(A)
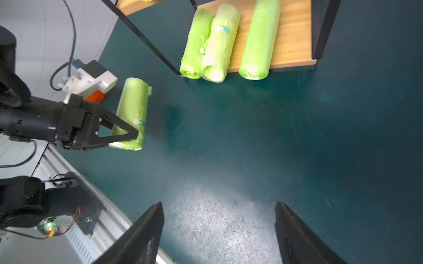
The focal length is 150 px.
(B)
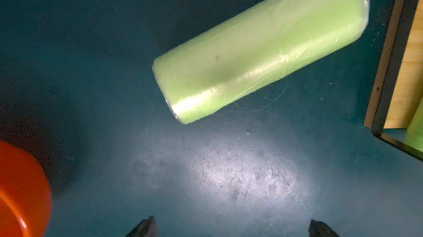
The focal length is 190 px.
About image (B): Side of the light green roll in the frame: right.
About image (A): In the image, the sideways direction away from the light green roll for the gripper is right.
